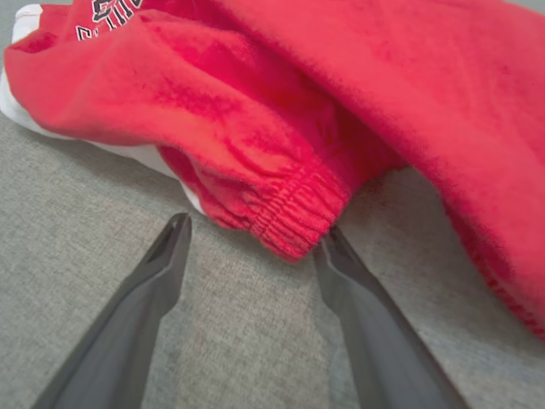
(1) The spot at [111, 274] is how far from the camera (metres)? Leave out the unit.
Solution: 0.113
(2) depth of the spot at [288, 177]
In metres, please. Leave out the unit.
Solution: 0.097
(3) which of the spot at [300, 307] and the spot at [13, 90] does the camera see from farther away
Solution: spot at [13, 90]
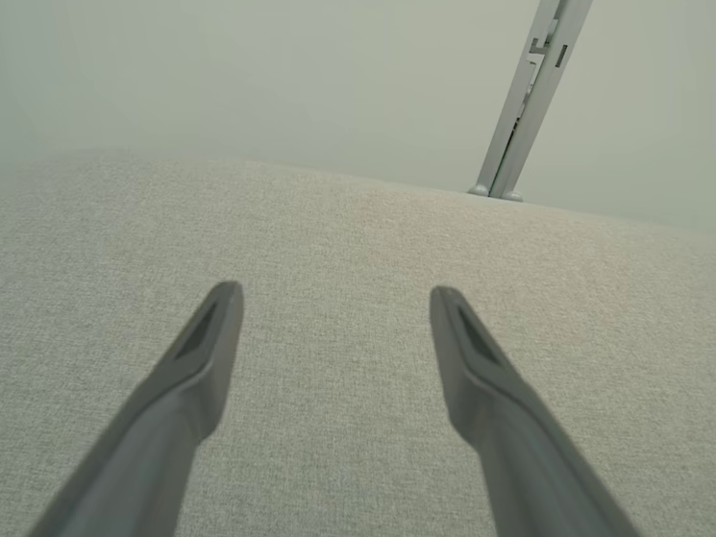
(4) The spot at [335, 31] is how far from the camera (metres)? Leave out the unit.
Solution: 0.758
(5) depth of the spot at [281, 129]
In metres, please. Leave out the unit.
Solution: 0.847
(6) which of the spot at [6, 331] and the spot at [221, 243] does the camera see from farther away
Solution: spot at [221, 243]
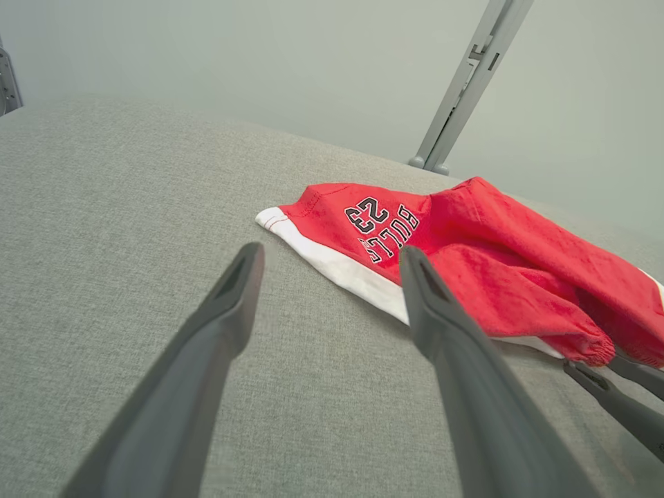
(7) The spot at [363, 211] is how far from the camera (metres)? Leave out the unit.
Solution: 0.304
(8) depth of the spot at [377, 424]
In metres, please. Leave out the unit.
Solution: 0.205
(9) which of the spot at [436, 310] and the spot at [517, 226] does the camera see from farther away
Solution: spot at [517, 226]
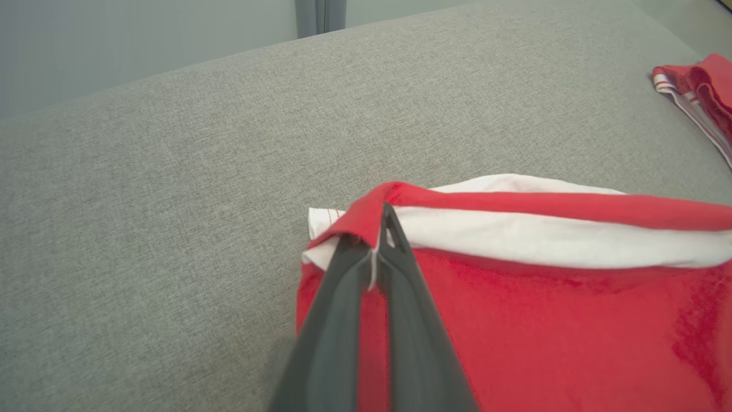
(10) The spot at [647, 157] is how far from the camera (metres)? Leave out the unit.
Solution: 0.253
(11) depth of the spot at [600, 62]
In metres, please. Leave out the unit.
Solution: 0.307
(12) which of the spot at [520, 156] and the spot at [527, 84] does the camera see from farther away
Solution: spot at [527, 84]
